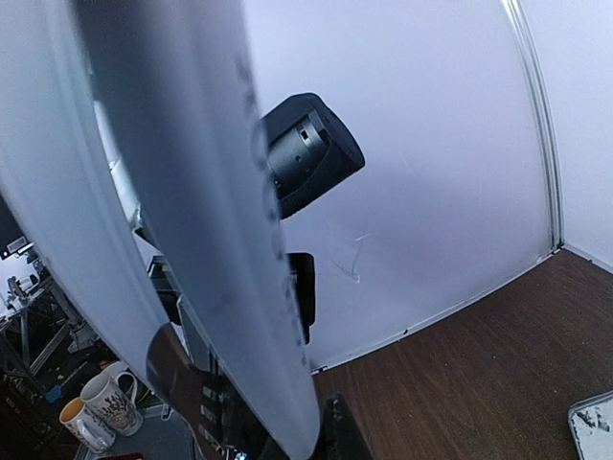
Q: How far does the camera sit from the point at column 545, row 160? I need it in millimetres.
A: Somewhere near 587 millimetres.
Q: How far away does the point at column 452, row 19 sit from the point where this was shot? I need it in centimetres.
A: Roughly 48.3 centimetres from the viewpoint.
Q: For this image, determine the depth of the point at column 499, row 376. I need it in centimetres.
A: The depth is 42.2 centimetres.
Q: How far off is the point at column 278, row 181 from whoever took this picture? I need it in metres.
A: Looks like 0.212 metres.
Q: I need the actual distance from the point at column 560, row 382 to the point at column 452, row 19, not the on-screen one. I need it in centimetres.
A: Estimated: 64.7 centimetres.
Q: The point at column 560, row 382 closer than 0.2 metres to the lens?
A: No
